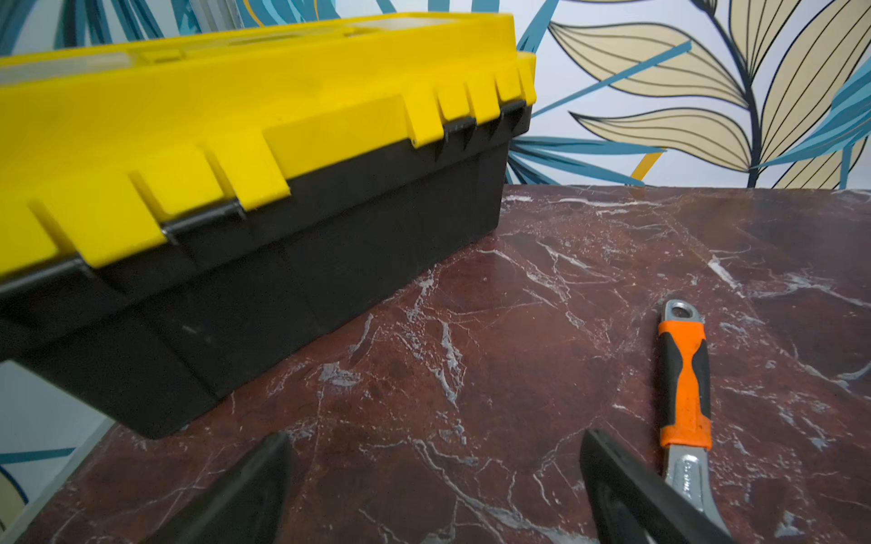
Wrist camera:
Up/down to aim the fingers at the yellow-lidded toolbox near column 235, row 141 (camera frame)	up
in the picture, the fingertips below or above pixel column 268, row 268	below
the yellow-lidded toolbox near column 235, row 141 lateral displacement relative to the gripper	left by 8.7 cm
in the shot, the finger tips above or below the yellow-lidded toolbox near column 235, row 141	below
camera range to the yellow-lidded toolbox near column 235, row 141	13.3 cm
